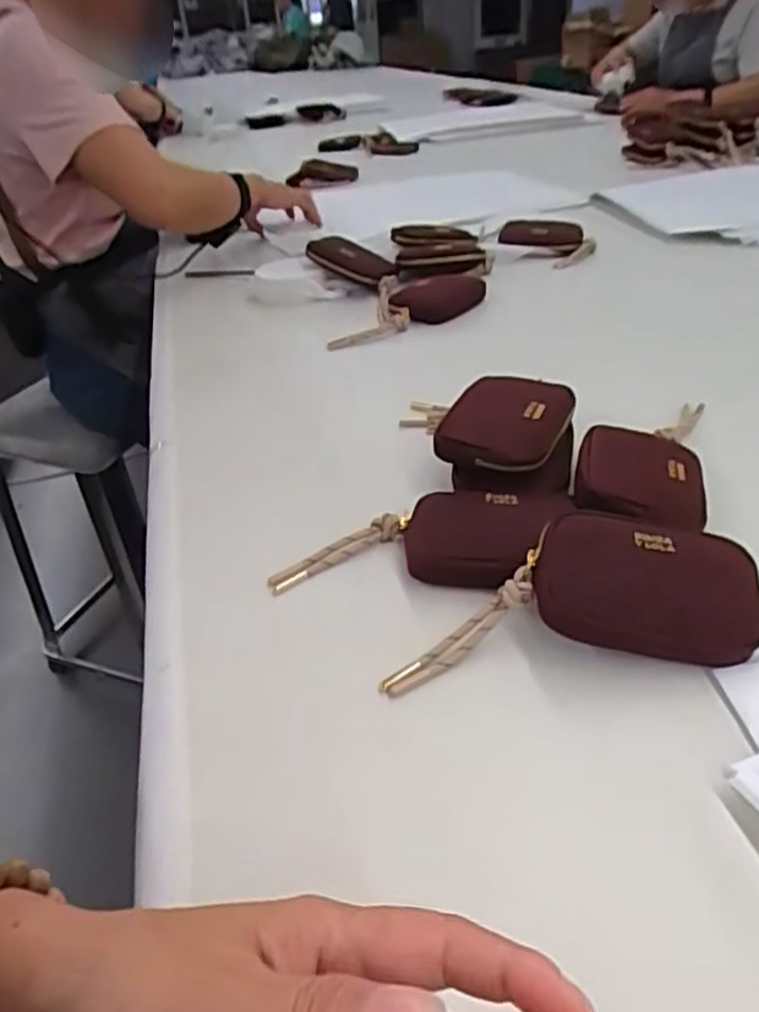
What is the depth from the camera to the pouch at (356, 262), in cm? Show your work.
Edge pixels: (309, 241), (384, 277)
Real size across the line of sight ≈ 9.9 cm
Size in the image = sqrt((384 - 309)^2 + (277 - 241)^2) = 83 px
Focal length ≈ 730 px
Distance from the camera = focal length * real size / size in the image = 730 * 9.9 / 83 = 87.1 cm
